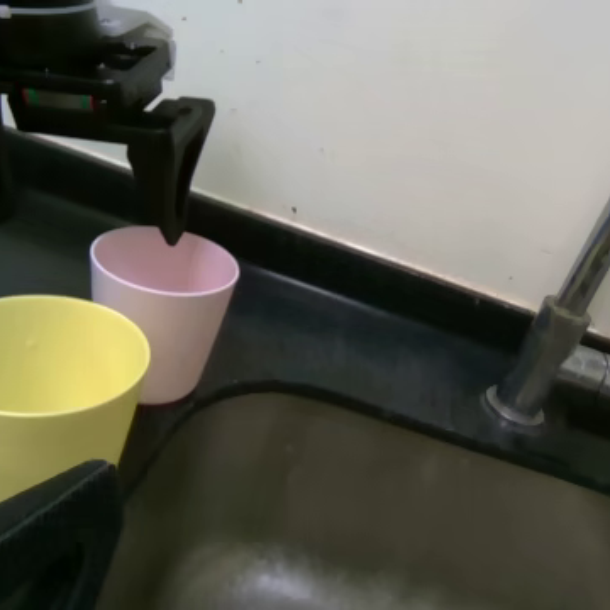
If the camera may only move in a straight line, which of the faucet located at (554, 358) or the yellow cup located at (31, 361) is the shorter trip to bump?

The yellow cup.

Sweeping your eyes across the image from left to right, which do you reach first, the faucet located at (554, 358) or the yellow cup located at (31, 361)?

The yellow cup.

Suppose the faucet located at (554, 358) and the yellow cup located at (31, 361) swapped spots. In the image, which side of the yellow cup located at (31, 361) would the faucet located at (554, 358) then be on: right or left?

Left.

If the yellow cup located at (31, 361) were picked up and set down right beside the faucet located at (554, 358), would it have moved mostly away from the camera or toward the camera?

Away from the camera.

